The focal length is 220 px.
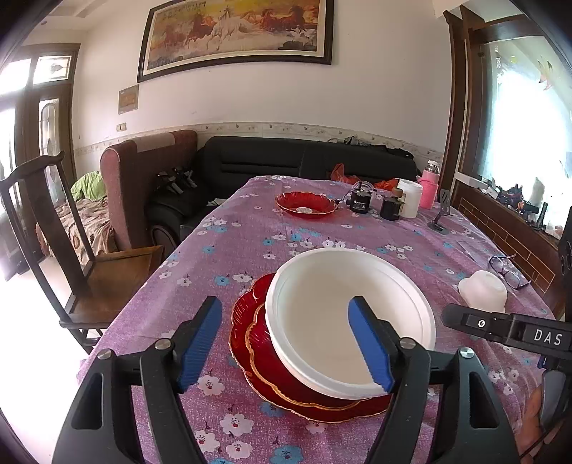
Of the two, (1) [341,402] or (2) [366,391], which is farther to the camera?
(1) [341,402]

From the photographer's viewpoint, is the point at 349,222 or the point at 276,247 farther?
the point at 349,222

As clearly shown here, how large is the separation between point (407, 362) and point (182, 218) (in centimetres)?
138.5

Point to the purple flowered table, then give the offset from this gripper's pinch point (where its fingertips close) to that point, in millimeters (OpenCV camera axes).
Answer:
[247, 246], offset (-69, -23, 269)

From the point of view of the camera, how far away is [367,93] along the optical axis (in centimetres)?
147.7

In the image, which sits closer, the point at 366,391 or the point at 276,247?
the point at 366,391

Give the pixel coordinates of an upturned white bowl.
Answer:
(483, 289)

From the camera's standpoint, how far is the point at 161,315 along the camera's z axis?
0.23 m

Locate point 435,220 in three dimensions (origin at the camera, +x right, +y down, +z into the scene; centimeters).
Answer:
(47.7, -6.4, 57.8)

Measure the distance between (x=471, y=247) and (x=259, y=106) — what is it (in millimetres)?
1813

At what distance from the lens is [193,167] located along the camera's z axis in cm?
169.0

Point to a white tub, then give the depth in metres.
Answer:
(409,202), 0.585 metres

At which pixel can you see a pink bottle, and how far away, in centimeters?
[429, 186], 66.0 centimeters

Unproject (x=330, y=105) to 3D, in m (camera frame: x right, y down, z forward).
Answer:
(0.388, -1.143, 1.580)

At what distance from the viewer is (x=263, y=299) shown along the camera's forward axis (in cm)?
25.0

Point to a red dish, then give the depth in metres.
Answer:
(306, 203), 0.612 metres

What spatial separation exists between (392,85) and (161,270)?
2116 millimetres

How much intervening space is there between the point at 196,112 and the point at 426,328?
2.18 metres

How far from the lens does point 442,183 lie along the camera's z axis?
152.6cm

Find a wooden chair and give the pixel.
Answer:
(72, 257)

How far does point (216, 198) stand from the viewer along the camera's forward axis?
1655mm

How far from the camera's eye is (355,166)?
158.2cm

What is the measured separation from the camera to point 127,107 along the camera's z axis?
5.182ft
